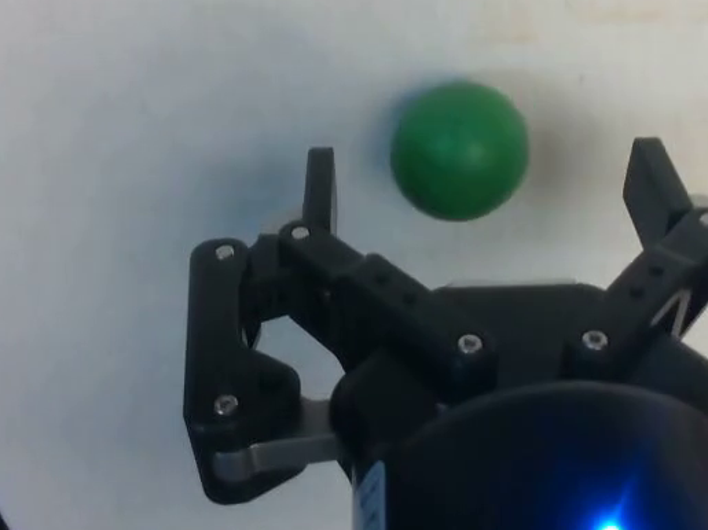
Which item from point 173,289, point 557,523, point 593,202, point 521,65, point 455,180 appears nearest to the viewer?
point 557,523

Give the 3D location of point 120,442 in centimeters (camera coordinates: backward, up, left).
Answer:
(-38.7, -8.2, 10.7)

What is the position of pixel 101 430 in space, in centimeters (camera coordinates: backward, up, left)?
(-38.4, -7.5, 11.4)

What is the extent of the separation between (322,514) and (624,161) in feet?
0.736

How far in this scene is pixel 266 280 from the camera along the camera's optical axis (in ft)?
0.579

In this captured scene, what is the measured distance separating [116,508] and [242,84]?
23.7 centimetres

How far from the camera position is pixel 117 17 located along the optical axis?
0.274 metres

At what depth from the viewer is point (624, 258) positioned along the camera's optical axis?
309 millimetres

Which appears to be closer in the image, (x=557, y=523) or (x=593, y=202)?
(x=557, y=523)

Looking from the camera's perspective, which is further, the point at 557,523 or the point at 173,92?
the point at 173,92

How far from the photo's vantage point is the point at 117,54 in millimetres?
281

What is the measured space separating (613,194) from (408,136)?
0.091 meters

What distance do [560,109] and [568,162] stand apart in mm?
21

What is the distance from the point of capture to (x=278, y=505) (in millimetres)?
404

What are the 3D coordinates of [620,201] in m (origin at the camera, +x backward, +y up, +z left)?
(-0.296, 0.023, -0.095)

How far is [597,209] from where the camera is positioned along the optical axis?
0.298m

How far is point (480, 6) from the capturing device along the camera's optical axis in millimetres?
262

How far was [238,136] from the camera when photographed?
29.4 cm

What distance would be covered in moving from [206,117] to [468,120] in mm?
99

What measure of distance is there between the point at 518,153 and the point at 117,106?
0.139 metres

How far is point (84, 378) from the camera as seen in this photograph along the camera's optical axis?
366 mm

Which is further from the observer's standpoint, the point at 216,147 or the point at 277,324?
the point at 277,324

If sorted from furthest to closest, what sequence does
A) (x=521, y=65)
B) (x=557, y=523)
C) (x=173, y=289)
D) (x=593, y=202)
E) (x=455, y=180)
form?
1. (x=173, y=289)
2. (x=593, y=202)
3. (x=521, y=65)
4. (x=455, y=180)
5. (x=557, y=523)
